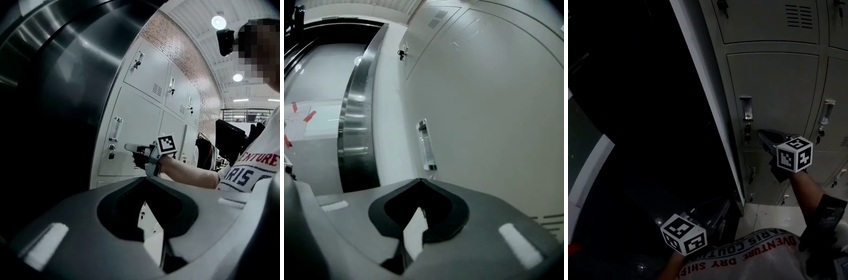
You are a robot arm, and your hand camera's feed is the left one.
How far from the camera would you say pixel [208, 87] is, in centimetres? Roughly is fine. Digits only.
225
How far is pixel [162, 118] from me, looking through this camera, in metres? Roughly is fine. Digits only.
0.50
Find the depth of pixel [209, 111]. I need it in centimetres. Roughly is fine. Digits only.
226
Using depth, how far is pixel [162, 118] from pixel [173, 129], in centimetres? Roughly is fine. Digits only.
14
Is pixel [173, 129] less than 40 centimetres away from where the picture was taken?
Nope
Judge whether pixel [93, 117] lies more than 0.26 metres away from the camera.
Nope
